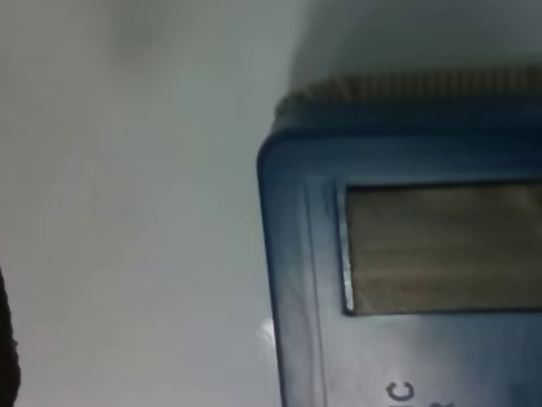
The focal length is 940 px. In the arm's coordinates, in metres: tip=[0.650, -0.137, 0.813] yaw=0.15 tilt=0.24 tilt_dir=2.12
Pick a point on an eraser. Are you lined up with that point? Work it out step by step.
Eraser: at (453, 265)
Spot straight below the gripper: (405, 270)
Gap right in the image: about 0.007 m
Gap up in the image: about 0.001 m
Image right, in the arm's axes = (cos(yaw), sin(yaw)) = (cos(0.15), sin(0.15)) = (0.989, 0.149)
Image up, in the arm's axes = (-sin(yaw), cos(yaw)) = (-0.149, 0.989)
Move = gap right * image right + gap up * image up = 0.007 * (0.989, 0.149) + 0.001 * (-0.149, 0.989) = (0.007, 0.002) m
Target = tip + move = (0.650, -0.137) + (0.007, 0.002) = (0.657, -0.135) m
Length of the move = sqrt(0.007^2 + 0.002^2) = 0.007 m
Lined up (within 0.02 m)? 0.007 < 0.02, so yes
